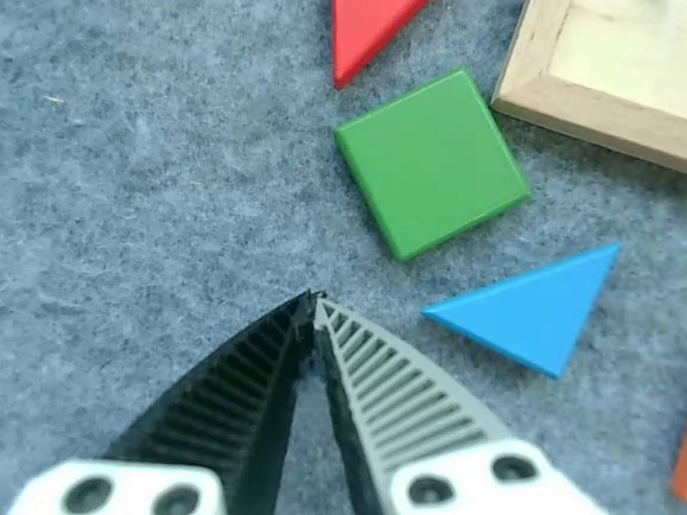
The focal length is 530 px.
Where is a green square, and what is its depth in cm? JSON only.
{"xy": [432, 164], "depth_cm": 12.5}
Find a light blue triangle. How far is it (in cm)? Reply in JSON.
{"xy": [533, 307], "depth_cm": 12.3}
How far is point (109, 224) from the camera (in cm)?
13.8
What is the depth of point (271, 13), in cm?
13.9
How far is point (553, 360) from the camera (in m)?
0.122
